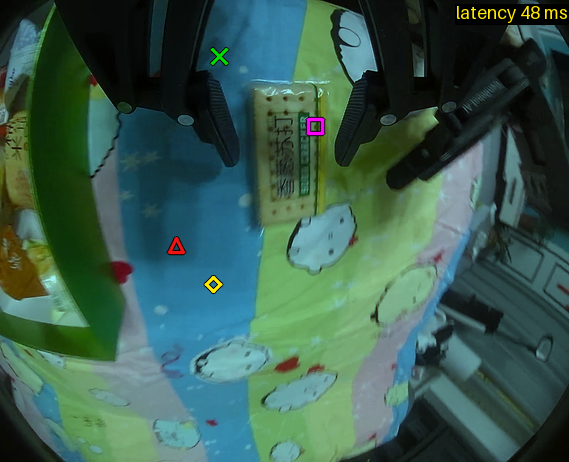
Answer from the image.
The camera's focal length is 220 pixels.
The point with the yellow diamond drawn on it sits 18.1 cm from the camera.
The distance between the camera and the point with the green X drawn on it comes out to 11.2 cm.
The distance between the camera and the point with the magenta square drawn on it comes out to 14.2 cm.
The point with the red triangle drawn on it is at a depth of 15.6 cm.
